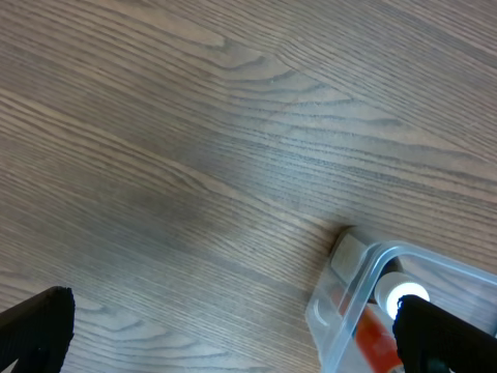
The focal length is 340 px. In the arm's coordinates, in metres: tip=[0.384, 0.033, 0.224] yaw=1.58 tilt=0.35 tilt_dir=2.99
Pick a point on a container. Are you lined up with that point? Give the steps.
Container: pixel (470, 291)
Where the gripper would land: (219, 196)
Error right in the picture ≈ 0.263 m
Error up in the picture ≈ -0.101 m
Picture right, in the arm's axes = (cos(yaw), sin(yaw)) = (cos(1.58), sin(1.58)) = (-0.009, 1.000)
Picture up, in the arm's axes = (-sin(yaw), cos(yaw)) = (-1.000, -0.009)
Move = error right · picture right + error up · picture up = 0.263 · (-0.009, 1.000) + (-0.101) · (-1.000, -0.009) = (0.099, 0.264) m
Target = tip + move = (0.384, 0.033) + (0.099, 0.264) = (0.483, 0.297) m
Length of the move = √(0.099² + 0.264²) = 0.282 m
Lined up (within 0.02 m)? 0.282 ≥ 0.02, so no
